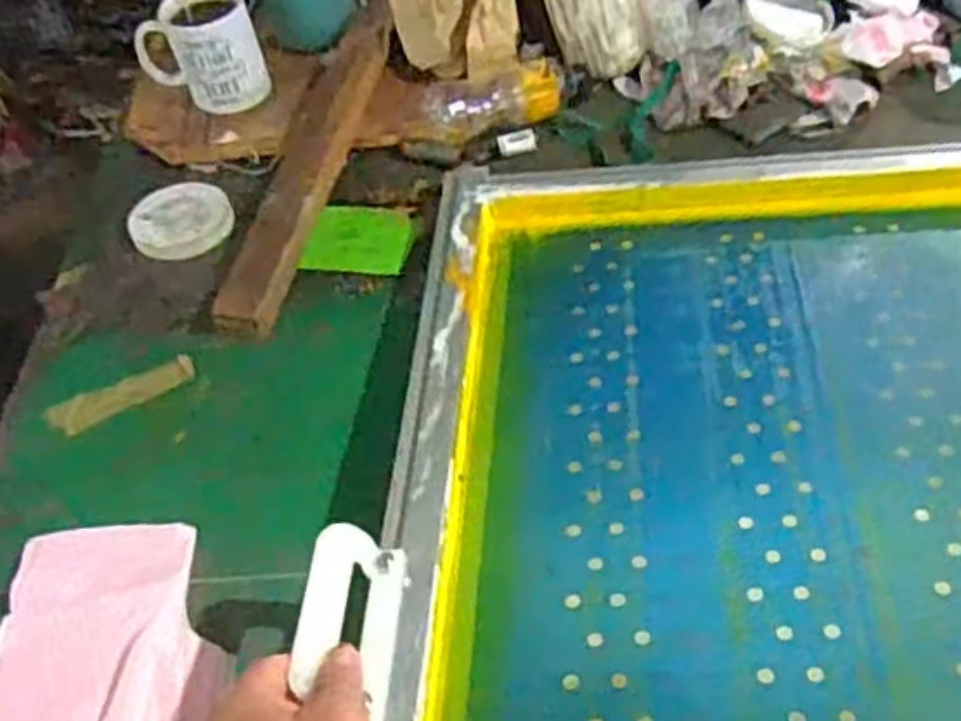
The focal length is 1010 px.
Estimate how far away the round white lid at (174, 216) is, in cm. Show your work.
Edge pixels: (126, 221), (235, 221)
True size: about 10.1 cm
Apparent size = 235 - 126 = 109 px
Depth = focal length * true size / apparent size = 1010 * 10.1 / 109 = 93.6 cm
